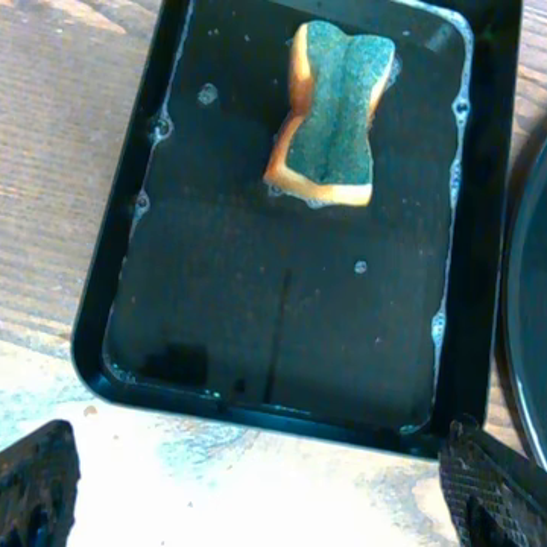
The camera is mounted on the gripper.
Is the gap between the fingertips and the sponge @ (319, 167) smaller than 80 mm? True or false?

False

